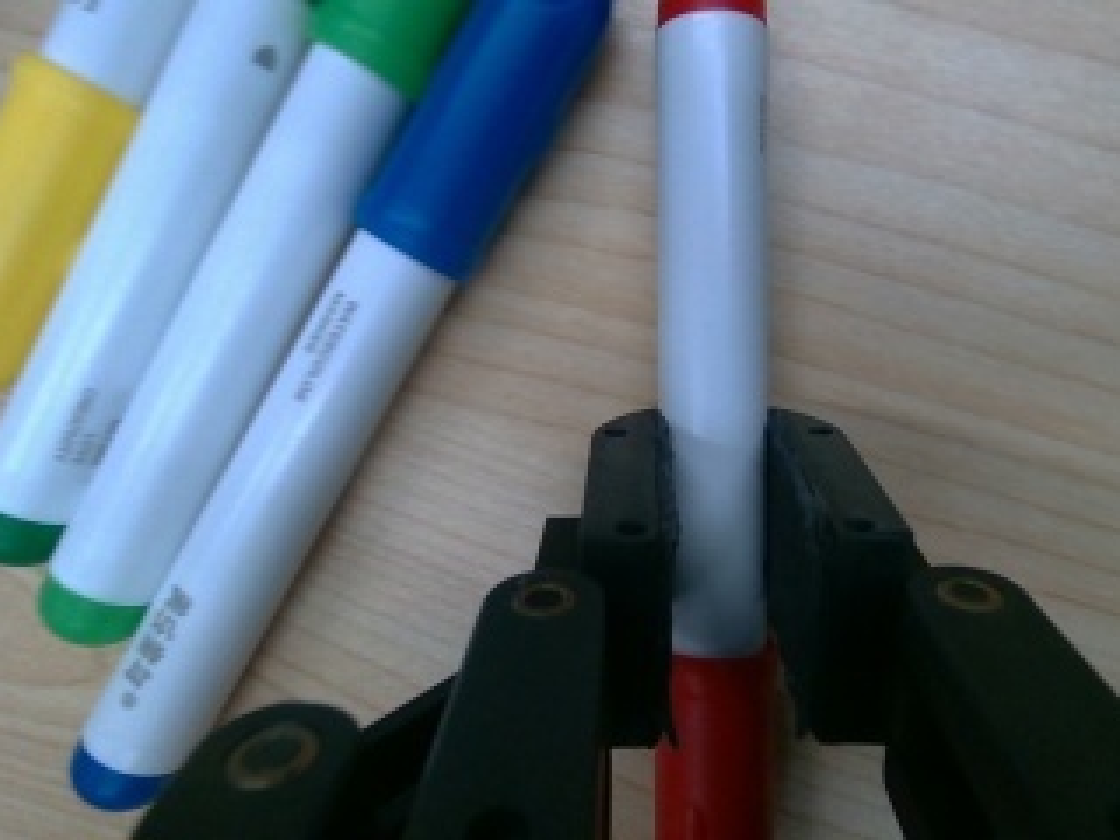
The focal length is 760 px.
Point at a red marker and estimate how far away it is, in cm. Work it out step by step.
Position in the image: (715, 768)
Endpoints: (666, 419), (764, 419)
Apparent size = 764 - 666 = 98 px
Actual size ~ 1.1 cm
Distance from the camera = focal length * actual size / apparent size = 760 * 1.1 / 98 = 8.5 cm
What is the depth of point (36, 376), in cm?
10.2
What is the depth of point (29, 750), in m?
0.120
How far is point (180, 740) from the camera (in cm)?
10.6
